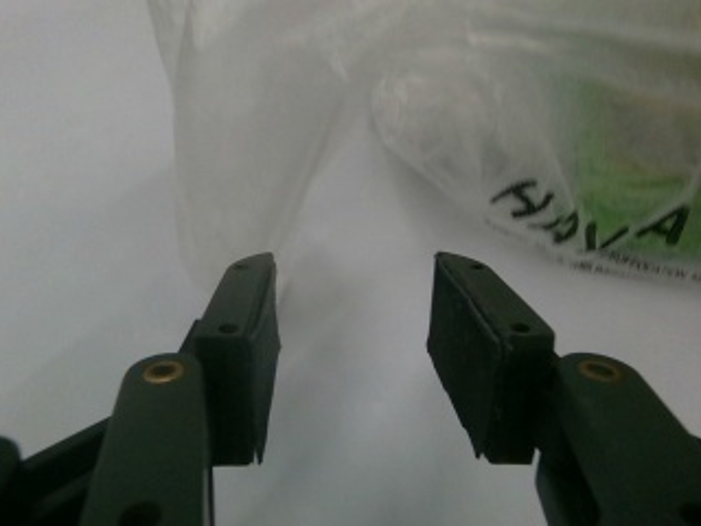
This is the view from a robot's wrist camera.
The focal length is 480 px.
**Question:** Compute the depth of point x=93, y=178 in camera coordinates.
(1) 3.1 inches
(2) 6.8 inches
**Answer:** (2) 6.8 inches

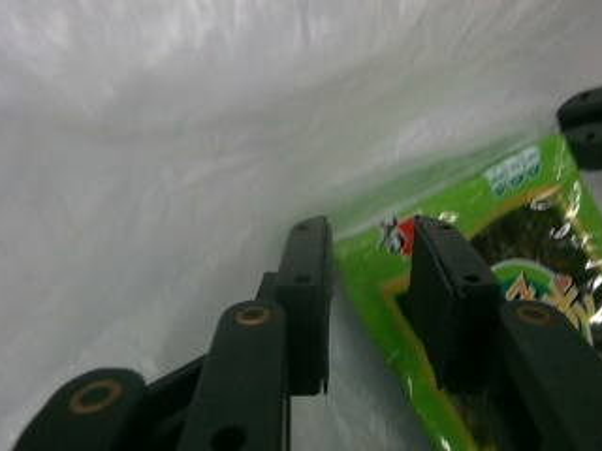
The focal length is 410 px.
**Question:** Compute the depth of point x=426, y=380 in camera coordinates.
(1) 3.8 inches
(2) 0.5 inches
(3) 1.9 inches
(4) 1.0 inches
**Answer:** (1) 3.8 inches

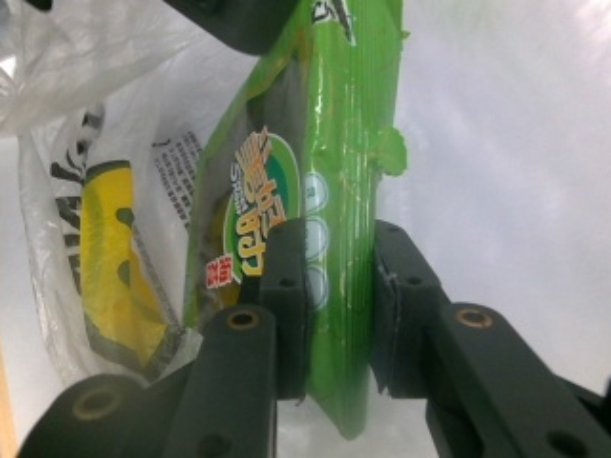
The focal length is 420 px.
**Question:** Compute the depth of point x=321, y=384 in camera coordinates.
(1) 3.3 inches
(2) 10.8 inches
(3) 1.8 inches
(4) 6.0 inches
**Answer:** (1) 3.3 inches

